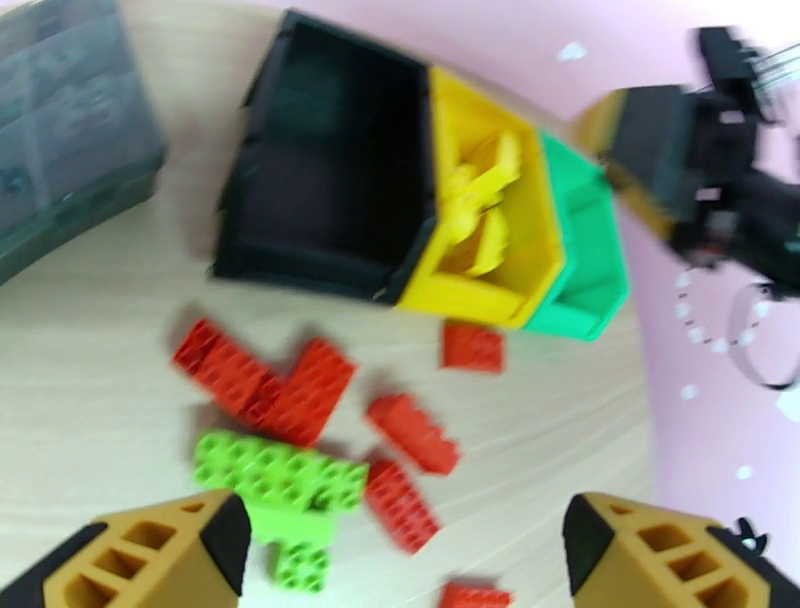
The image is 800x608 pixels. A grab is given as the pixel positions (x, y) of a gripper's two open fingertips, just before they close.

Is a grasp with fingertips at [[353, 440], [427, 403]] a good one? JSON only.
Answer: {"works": true}

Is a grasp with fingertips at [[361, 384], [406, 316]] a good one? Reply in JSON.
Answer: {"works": false, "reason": "misses"}

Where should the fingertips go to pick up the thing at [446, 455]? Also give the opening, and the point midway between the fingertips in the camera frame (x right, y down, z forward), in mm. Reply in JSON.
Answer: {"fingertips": [[358, 403], [437, 480]], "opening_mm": 84, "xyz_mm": [-2, 89, 274]}

